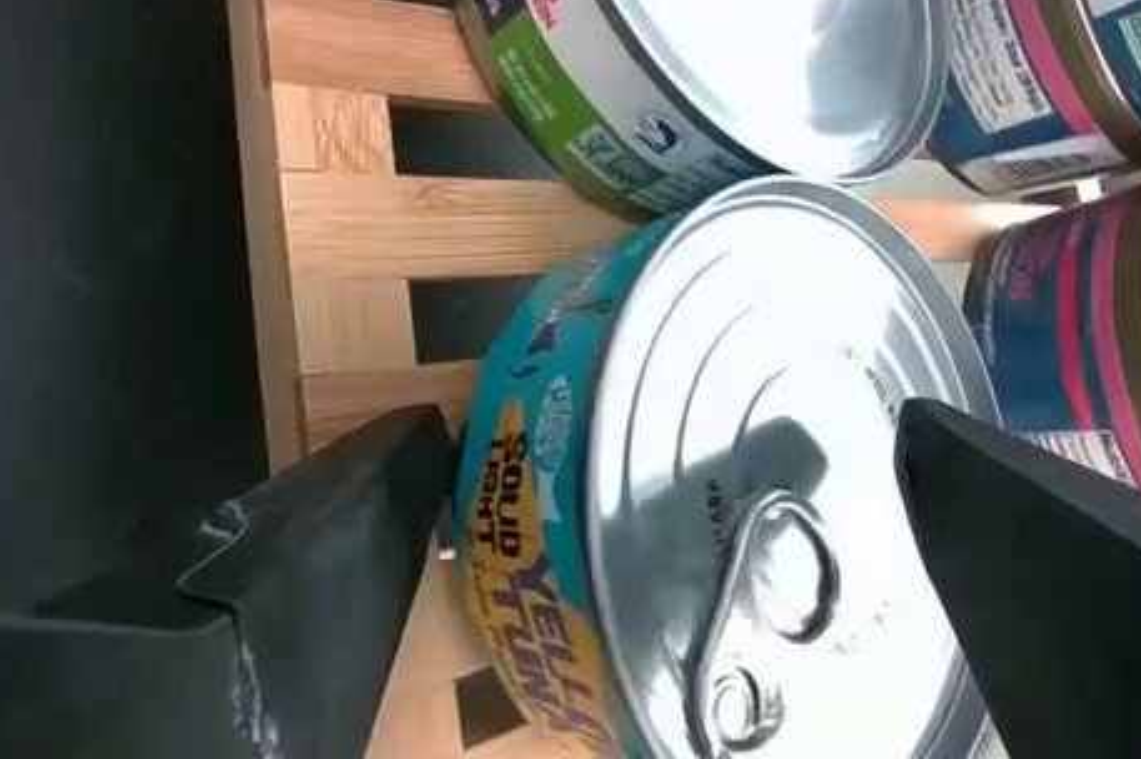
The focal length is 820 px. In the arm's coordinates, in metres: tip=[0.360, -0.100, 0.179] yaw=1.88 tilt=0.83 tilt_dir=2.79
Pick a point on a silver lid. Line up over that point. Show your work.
Silver lid: pixel (792, 325)
Going straight down, the gripper lands at: (685, 448)
Offset right in the image ≈ 0.009 m
Offset up in the image ≈ 0.016 m
Image right, in the arm's axes = (cos(yaw), sin(yaw)) = (cos(1.88), sin(1.88)) = (-0.304, 0.953)
Image up, in the arm's axes = (-sin(yaw), cos(yaw)) = (-0.953, -0.304)
Move = offset right · image right + offset up · image up = 0.009 · (-0.304, 0.953) + 0.016 · (-0.953, -0.304) = (-0.018, 0.004) m
Goal = tip + move = (0.360, -0.100) + (-0.018, 0.004) = (0.342, -0.096) m
Length of the move = √((-0.018)² + 0.004²) = 0.018 m
Lined up to begin with (within 0.02 m)? 0.018 < 0.02, so yes
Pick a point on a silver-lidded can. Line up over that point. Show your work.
Silver-lidded can: pixel (697, 11)
Going straight down, the gripper lands at: (685, 448)
Offset right in the image ≈ -0.007 m
Offset up in the image ≈ 0.057 m
Image right, in the arm's axes = (cos(yaw), sin(yaw)) = (cos(1.88), sin(1.88)) = (-0.304, 0.953)
Image up, in the arm's axes = (-sin(yaw), cos(yaw)) = (-0.953, -0.304)
Move = offset right · image right + offset up · image up = -0.007 · (-0.304, 0.953) + 0.057 · (-0.953, -0.304) = (-0.052, -0.024) m
Goal = tip + move = (0.360, -0.100) + (-0.052, -0.024) = (0.308, -0.124) m
Length of the move = √((-0.052)² + (-0.024)²) = 0.057 m
Lined up to begin with (within 0.02 m)? 0.057 ≥ 0.02, so no
